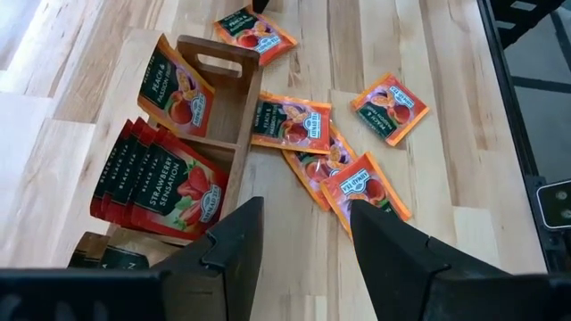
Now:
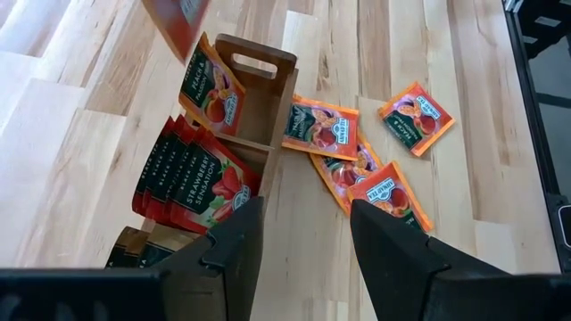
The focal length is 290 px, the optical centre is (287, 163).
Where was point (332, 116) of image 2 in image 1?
[304, 111]
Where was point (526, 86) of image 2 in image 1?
[501, 69]
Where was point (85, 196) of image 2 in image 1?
[55, 206]
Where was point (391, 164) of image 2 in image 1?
[365, 155]
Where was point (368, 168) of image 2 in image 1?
[342, 161]
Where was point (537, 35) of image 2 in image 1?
[514, 20]
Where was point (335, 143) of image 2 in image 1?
[308, 137]
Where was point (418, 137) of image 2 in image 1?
[393, 127]
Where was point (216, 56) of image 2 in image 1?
[179, 58]
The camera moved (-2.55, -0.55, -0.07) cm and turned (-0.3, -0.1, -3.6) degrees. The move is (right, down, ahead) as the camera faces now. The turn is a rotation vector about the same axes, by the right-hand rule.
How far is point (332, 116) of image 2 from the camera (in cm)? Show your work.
Same point in image 1: (304, 111)
Lens distortion: small
With the camera's turn undone = (304, 111) rotated by (0.3, 0.1, 3.6) degrees = (308, 111)
Parallax in x = 308 - 332 = -24 px
Pixels from centre = 308 - 287 = 21 px
Depth = (focal length · move right - pixels from centre · move ahead) / parallax = (290 · (-2.55) - 21 · (-0.07)) / (-24) = (-739.5 - (-1.47)) / (-24) = -738.03 / (-24) = 30.8 cm
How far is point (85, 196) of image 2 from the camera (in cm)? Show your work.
Same point in image 1: (55, 206)
Lens distortion: small
With the camera's turn undone = (55, 206) rotated by (0.3, 0.1, 3.6) degrees = (54, 190)
Parallax in x = 54 - 85 = -31 px
Pixels from centre = 54 - 287 = -233 px
Depth = (focal length · move right - pixels from centre · move ahead) / parallax = (290 · (-2.55) - (-233) · (-0.07)) / (-31) = (-739.5 - 16.31) / (-31) = -755.81 / (-31) = 24.4 cm
